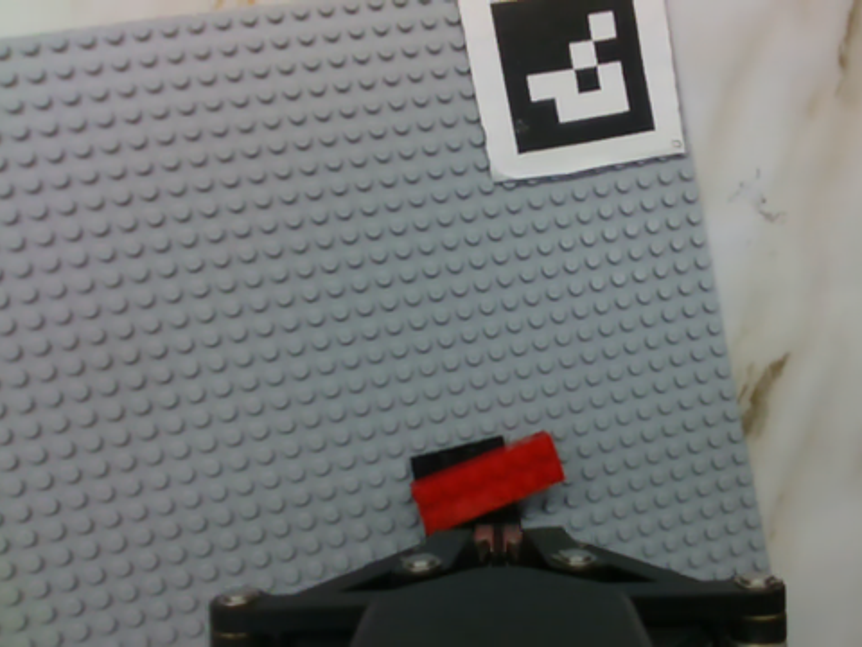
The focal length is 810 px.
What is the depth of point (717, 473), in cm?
29.5
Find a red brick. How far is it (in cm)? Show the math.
Location: (489, 484)
Edge pixels: (419, 509), (558, 455)
Apparent span = √((558 − 419)² + (509 − 455)²) = 149 px
Actual span ≈ 4.8 cm
Distance from the camera = focal length × actual span / apparent span = 810 × 4.8 / 149 = 26.1 cm
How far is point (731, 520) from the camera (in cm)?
29.5
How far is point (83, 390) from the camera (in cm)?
24.7
